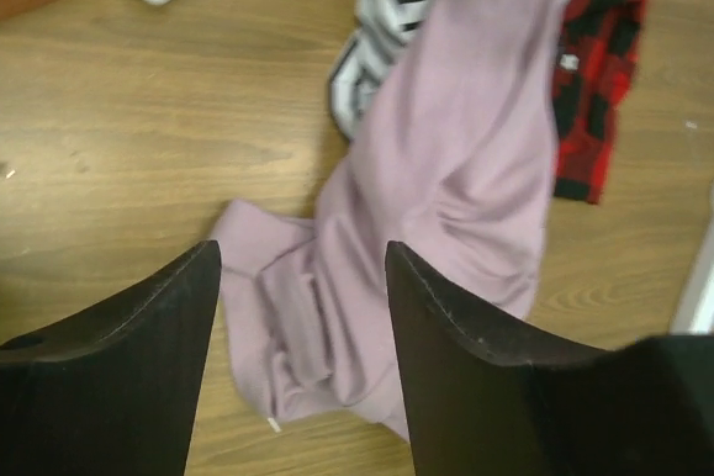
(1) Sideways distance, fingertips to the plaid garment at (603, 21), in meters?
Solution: right: 0.254 meters
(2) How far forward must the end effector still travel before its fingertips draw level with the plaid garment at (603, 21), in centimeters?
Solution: around 30.4 centimeters
